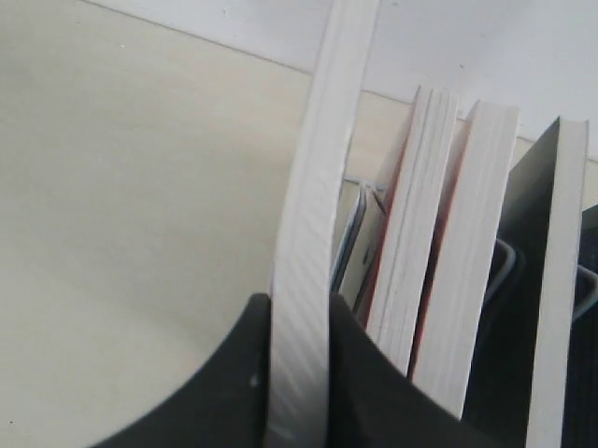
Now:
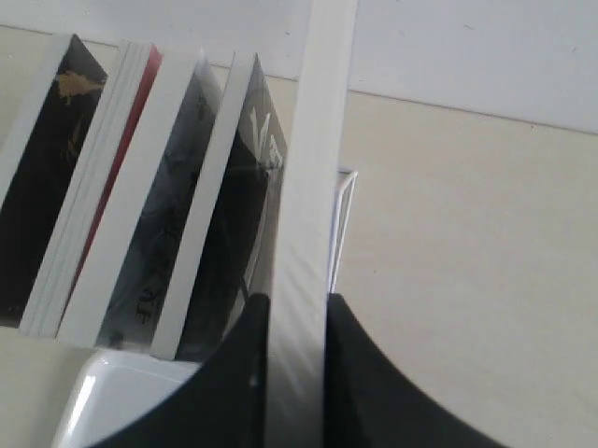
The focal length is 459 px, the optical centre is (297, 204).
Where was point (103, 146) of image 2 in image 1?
[416, 222]
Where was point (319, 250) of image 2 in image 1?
moved
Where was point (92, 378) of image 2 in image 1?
hidden
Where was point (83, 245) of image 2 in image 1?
[414, 355]
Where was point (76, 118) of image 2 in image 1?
hidden
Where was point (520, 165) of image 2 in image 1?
out of view
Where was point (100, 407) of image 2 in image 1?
out of view
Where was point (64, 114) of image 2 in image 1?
hidden
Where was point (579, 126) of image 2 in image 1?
out of view
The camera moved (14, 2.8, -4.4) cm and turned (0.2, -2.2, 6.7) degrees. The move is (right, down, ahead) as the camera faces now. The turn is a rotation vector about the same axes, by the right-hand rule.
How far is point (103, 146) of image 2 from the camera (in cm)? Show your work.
In image 1: (416, 222)
Lens distortion: small
Corrected for the turn = (416, 222) rotated by (-0.2, 2.2, -6.7) degrees = (436, 209)
Disparity in x = 436 - 103 = 333 px
Pixels from centre = 436 - 297 = 139 px
Depth = (focal length * move right - pixels from centre * move ahead) / disparity = (459 * 14 - 139 * (-4.4)) / 333 = (6426 - (-611.6)) / 333 = 7037.6 / 333 = 21.1 cm
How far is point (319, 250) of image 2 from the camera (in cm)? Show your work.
In image 1: it moved, so can't triangulate
Estimated depth ~ 9.2 cm
